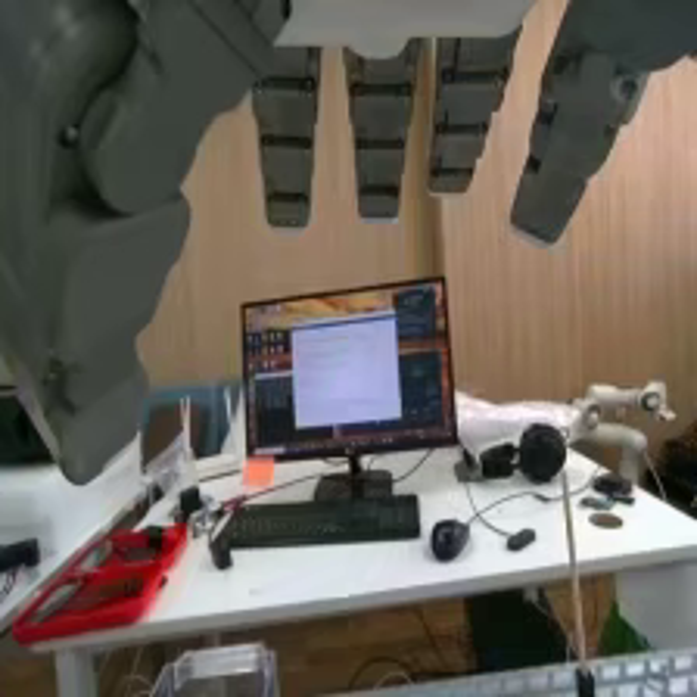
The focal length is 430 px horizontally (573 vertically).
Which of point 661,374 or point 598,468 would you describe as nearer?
point 598,468

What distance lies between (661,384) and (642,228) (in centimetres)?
77.1

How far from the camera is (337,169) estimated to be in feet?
8.904

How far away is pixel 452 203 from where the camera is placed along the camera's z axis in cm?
252.9

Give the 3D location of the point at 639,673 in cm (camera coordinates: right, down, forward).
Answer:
(28.1, 24.2, 41.6)

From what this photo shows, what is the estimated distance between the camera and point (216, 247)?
2.693 metres

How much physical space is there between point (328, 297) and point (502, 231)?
178.5 cm

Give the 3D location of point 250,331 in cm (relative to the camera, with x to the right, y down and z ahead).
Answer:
(-26.8, -3.1, 111.6)

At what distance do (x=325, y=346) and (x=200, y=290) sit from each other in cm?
185.0

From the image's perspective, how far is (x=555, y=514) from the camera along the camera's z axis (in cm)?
86.7

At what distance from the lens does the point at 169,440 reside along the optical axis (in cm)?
227.5

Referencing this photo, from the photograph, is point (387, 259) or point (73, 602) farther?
point (387, 259)

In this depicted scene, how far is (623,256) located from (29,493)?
10.060 feet

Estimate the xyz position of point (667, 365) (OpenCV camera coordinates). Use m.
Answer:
(2.024, 0.091, 2.720)

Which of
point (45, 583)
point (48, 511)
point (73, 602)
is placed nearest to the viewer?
point (73, 602)

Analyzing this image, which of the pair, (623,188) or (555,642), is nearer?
(555,642)

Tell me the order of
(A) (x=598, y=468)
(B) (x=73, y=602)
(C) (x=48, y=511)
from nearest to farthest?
1. (B) (x=73, y=602)
2. (C) (x=48, y=511)
3. (A) (x=598, y=468)

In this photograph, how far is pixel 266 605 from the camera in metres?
0.700

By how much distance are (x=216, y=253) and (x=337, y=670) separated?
1.914 m

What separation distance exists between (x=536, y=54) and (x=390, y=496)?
99.22 inches

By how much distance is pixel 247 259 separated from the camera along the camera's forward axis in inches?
106.37

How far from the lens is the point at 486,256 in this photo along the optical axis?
2.536m

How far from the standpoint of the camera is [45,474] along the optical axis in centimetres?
96.5
